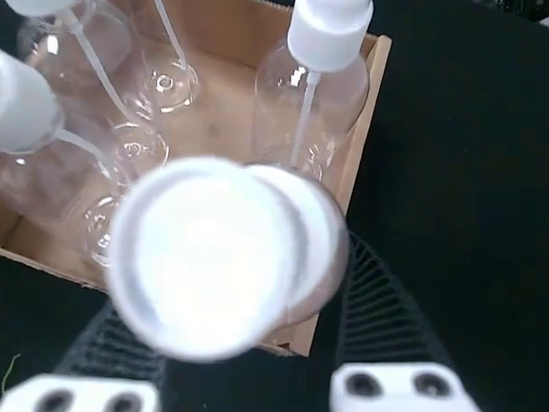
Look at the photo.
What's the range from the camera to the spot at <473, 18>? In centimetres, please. 27.1 centimetres.
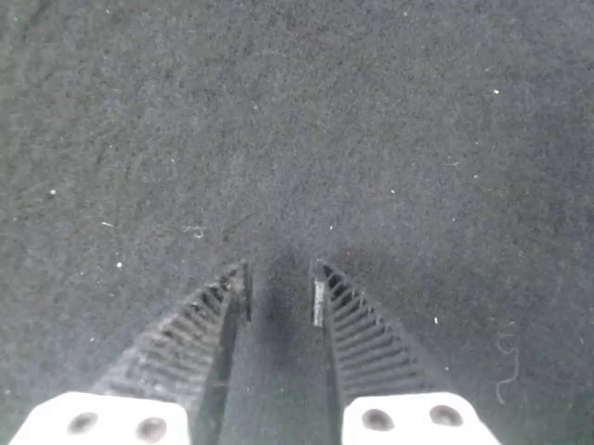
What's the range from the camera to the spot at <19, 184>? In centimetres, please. 13.4 centimetres.
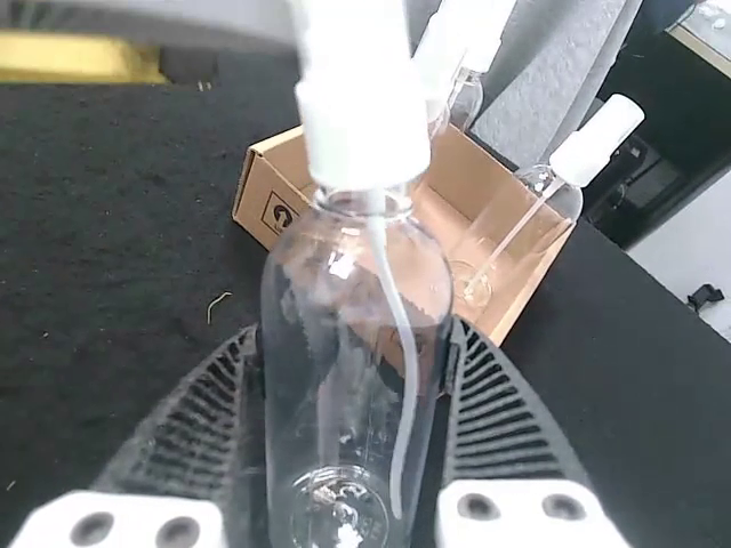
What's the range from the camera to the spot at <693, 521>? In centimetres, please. 28.4 centimetres.
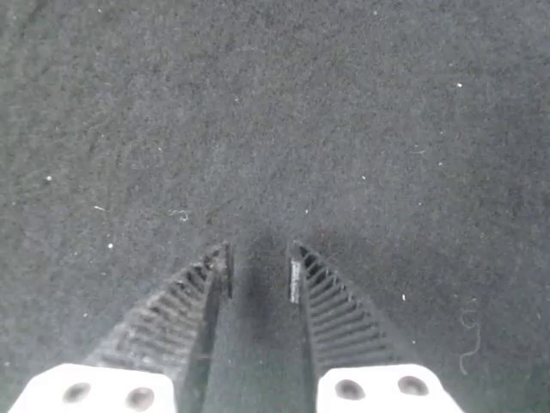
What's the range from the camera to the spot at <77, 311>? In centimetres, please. 13.2 centimetres.
